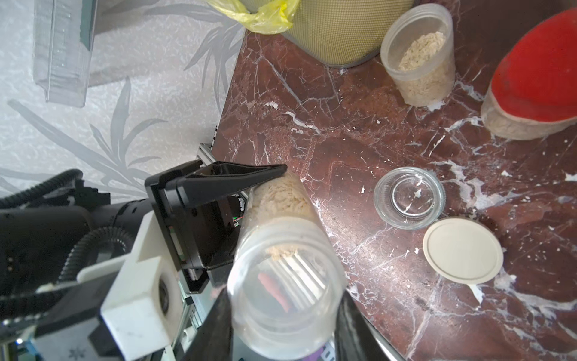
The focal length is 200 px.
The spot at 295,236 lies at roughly 8 cm from the camera.
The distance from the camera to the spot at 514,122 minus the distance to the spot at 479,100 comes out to -8 cm.
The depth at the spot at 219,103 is 74 cm.
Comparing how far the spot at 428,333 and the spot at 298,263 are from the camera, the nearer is the spot at 298,263.
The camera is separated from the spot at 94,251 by 14 cm.
